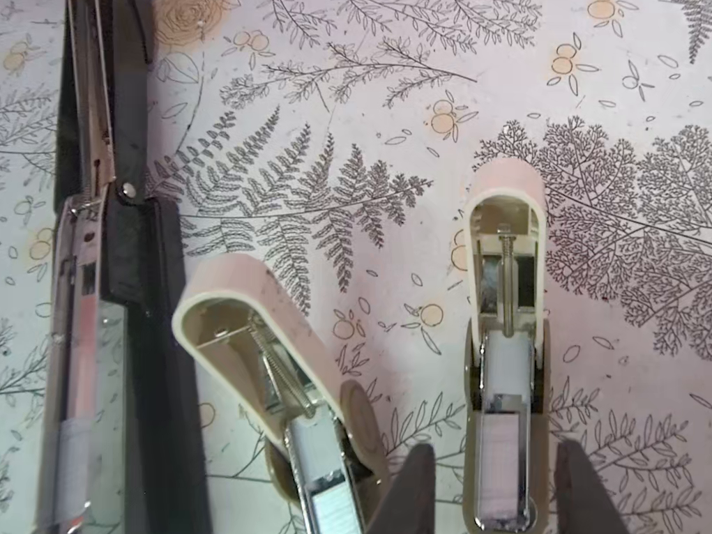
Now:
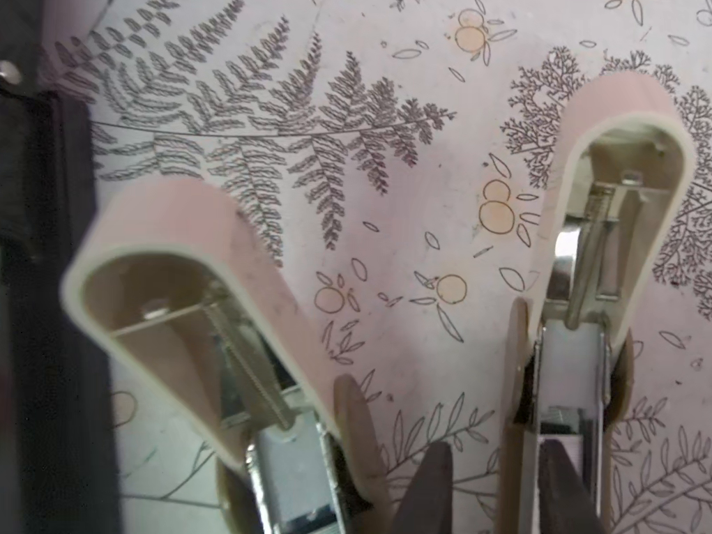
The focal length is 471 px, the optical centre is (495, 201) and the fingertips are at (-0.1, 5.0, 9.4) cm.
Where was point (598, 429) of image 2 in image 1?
[528, 410]
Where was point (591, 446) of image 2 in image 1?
[524, 422]
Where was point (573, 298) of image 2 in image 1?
[505, 314]
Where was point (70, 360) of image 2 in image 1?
[171, 385]
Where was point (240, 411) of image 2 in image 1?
[278, 404]
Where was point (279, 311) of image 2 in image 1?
[296, 334]
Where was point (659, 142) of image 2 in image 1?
[526, 204]
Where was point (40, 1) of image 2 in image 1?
[144, 134]
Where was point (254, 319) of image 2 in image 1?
[281, 339]
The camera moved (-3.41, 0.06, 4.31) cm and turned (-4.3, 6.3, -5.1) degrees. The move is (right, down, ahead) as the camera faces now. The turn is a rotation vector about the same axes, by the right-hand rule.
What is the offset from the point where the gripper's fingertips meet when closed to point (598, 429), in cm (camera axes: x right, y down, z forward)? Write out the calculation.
Same point in image 1: (528, 410)
Lens distortion: small
Without the rotation = (528, 410) rotated by (4.3, -6.3, 5.1) degrees = (459, 369)
Parallax in x = 459 - 598 = -139 px
Pixels from centre = 459 - 495 = -36 px
Depth = (focal length * move right - pixels from centre * move ahead) / parallax = (471 * (-3.41) - (-36) * 4.31) / (-139) = (-1606.11 - (-155.16)) / (-139) = -1450.95 / (-139) = 10.4 cm
Right of the camera ≈ 2.3 cm
Down from the camera ≈ 4.8 cm
From the fingertips = (right, down, depth) - fingertips = (2.3, 4.8, 10.4) - (-0.1, 5.0, 9.4) = (2.4, -0.2, 1.0) cm
Between the fingers? maybe
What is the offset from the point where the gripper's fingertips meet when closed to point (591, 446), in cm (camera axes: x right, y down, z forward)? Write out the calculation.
Same point in image 1: (524, 422)
Lens distortion: small
Without the rotation = (524, 422) rotated by (4.3, -6.3, 5.1) degrees = (454, 380)
Parallax in x = 454 - 591 = -137 px
Pixels from centre = 454 - 495 = -41 px
Depth = (focal length * move right - pixels from centre * move ahead) / parallax = (471 * (-3.41) - (-41) * 4.31) / (-137) = (-1606.11 - (-176.71)) / (-137) = -1429.4 / (-137) = 10.4 cm
Right of the camera ≈ 2.1 cm
Down from the camera ≈ 5.1 cm
From the fingertips = (right, down, depth) - fingertips = (2.1, 5.1, 10.4) - (-0.1, 5.0, 9.4) = (2.2, 0.1, 1.0) cm
Between the fingers? maybe
